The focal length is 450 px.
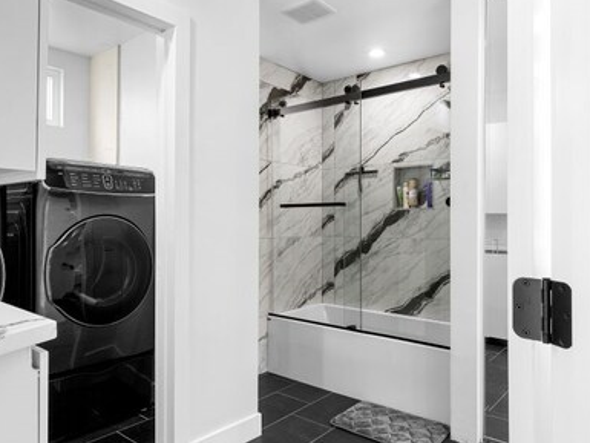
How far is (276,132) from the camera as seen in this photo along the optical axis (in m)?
3.77

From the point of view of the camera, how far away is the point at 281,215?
3.82 m

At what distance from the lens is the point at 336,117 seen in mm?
3503

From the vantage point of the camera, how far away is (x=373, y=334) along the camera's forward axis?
304 cm

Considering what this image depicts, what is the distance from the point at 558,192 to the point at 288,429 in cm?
231

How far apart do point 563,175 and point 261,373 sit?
321cm

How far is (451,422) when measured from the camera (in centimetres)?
254

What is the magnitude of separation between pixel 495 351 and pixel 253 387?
58.8 inches

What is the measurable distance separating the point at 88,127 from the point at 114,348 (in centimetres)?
207

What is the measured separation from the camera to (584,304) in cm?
65

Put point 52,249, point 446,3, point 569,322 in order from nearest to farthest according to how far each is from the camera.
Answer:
point 569,322 → point 52,249 → point 446,3

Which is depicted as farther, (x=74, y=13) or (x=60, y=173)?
(x=74, y=13)

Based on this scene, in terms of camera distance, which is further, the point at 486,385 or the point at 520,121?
the point at 486,385

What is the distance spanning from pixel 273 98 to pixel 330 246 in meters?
1.33

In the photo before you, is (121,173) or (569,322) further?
(121,173)

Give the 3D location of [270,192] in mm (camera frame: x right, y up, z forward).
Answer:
(-214, 243, 3777)

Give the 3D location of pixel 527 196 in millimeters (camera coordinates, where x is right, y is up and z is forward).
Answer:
(392, 41, 783)

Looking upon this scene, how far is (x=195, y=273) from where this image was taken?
2215mm

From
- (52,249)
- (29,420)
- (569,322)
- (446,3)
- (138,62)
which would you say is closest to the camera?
(569,322)

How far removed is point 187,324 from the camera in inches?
84.2

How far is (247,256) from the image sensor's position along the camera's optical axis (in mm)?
2505

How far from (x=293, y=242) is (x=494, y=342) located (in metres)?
1.68

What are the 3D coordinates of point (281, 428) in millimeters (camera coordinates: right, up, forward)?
(-86, -1197, 2614)
